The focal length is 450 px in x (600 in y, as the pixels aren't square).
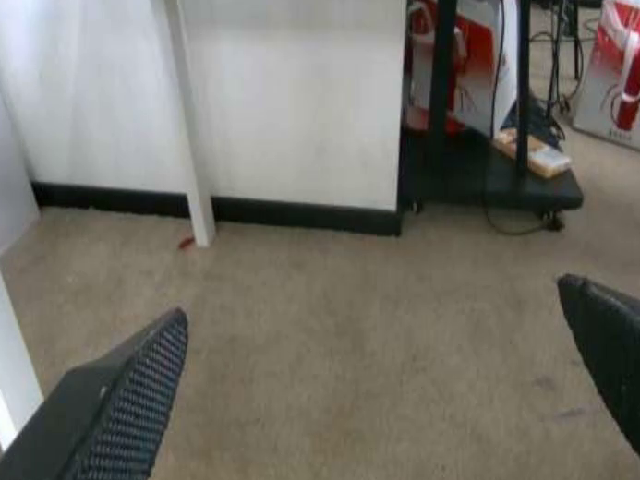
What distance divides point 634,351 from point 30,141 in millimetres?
1280

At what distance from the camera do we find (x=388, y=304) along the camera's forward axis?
0.884 metres

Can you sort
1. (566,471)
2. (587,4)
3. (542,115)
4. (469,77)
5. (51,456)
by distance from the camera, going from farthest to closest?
(587,4), (542,115), (469,77), (566,471), (51,456)

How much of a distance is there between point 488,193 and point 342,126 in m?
0.364

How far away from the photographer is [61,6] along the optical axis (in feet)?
3.126

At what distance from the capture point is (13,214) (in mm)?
1067

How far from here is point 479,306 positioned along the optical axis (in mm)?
875

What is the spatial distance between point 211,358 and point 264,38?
1.578ft

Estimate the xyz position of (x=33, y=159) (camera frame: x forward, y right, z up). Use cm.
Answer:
(112.1, -69.8, 14.7)

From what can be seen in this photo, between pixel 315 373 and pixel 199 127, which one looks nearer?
pixel 315 373

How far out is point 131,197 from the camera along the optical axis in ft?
3.674

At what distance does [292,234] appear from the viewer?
106.3cm

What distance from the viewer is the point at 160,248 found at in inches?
40.63

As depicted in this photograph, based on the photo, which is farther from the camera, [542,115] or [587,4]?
[587,4]

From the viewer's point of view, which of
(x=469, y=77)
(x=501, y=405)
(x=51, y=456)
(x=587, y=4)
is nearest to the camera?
(x=51, y=456)

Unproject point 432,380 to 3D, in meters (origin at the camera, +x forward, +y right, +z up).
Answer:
(0.749, 0.193, -0.180)

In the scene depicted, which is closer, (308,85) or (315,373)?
(315,373)

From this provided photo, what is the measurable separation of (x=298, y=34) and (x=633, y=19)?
40.53 inches

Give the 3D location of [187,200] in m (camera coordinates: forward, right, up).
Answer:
(1.104, -0.318, 0.069)

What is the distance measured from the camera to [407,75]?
118.2 cm

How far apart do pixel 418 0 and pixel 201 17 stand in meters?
0.518

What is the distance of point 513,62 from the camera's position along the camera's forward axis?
3.370 ft

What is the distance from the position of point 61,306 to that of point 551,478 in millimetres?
909
